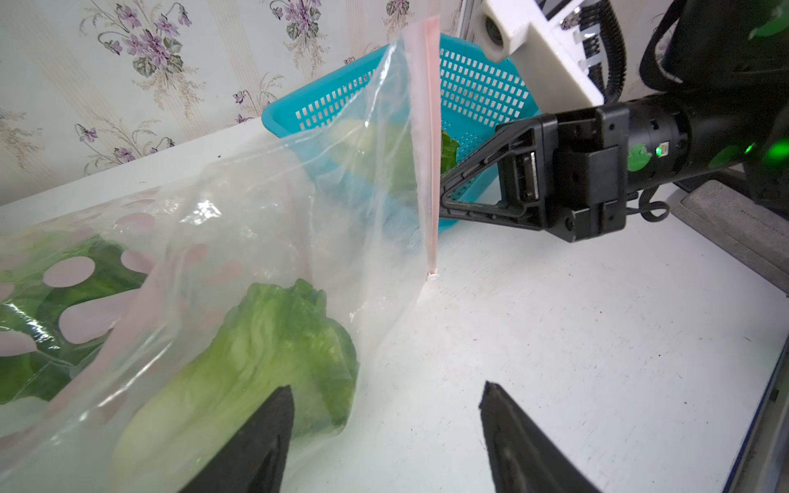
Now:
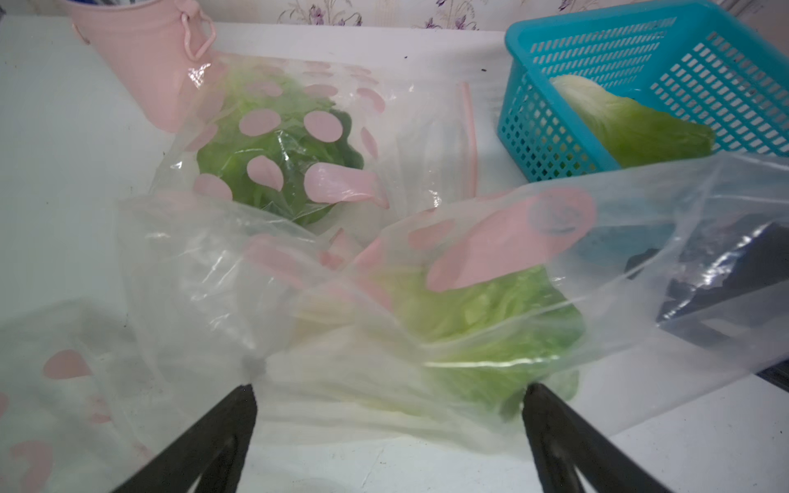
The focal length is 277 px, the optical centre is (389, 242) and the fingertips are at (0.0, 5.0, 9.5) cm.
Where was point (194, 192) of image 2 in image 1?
out of view
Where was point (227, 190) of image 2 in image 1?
out of view
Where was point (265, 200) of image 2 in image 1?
[38, 365]
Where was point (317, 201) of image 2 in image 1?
[84, 342]
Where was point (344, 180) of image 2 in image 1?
[105, 310]
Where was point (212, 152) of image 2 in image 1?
out of view
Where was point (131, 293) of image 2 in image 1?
out of view
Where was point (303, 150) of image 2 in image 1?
[47, 304]
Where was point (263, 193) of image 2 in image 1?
[31, 360]
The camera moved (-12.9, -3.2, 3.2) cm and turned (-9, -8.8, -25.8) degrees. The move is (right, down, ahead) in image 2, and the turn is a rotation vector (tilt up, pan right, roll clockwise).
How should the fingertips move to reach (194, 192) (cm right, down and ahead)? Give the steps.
Same point in image 1: out of view, so can't triangulate
Depth ≈ 17.5 cm
Right of the camera ≈ -12.3 cm
Down from the camera ≈ -3.0 cm
Offset = (right, down, depth) - fingertips = (-12.3, -3.0, 17.5) - (0.0, 5.0, 9.5) = (-12.3, -8.0, 8.0) cm
Would the fingertips close on that exact spot? no
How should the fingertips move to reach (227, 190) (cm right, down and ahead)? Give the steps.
Same point in image 1: out of view, so can't triangulate
Depth ≈ 17.5 cm
Right of the camera ≈ -10.2 cm
Down from the camera ≈ -3.1 cm
Offset = (right, down, depth) - fingertips = (-10.2, -3.1, 17.5) - (0.0, 5.0, 9.5) = (-10.2, -8.1, 8.0) cm
Would the fingertips close on that exact spot? no
